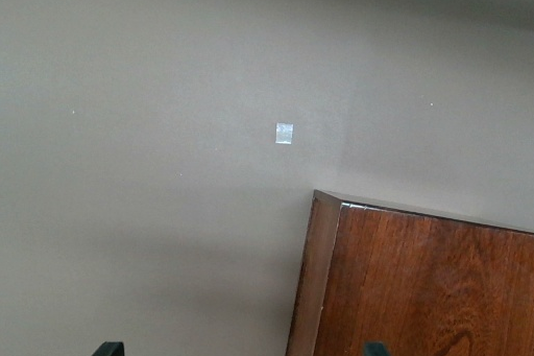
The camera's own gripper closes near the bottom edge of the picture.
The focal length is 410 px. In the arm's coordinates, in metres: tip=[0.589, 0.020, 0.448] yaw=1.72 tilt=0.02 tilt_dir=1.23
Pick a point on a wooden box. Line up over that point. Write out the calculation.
Wooden box: pixel (434, 321)
Going straight down, the gripper lands at: (256, 211)
Gap right in the picture ≈ 0.188 m
Gap up in the picture ≈ -0.094 m
Picture right, in the arm's axes = (cos(yaw), sin(yaw)) = (cos(1.72), sin(1.72)) = (-0.149, 0.989)
Picture up, in the arm's axes = (-sin(yaw), cos(yaw)) = (-0.989, -0.149)
Move = gap right × picture right + gap up × picture up = 0.188 × (-0.149, 0.989) + (-0.094) × (-0.989, -0.149) = (0.065, 0.200) m
Target = tip + move = (0.589, 0.020) + (0.065, 0.200) = (0.654, 0.220) m
Length of the move = √(0.065² + 0.200²) = 0.210 m
Lined up before the move (within 0.02 m)? 0.210 ≥ 0.02, so no
